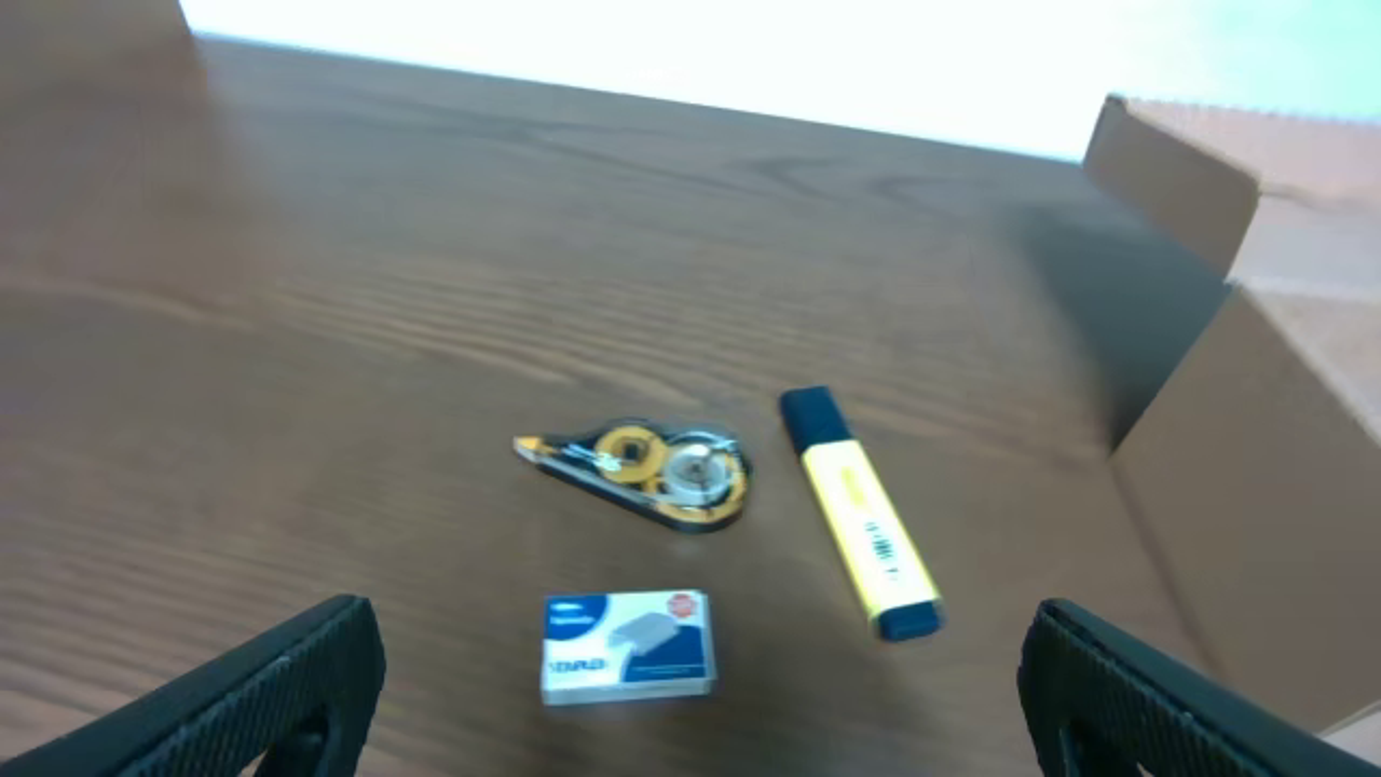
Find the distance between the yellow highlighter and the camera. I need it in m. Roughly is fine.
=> 0.25 m.
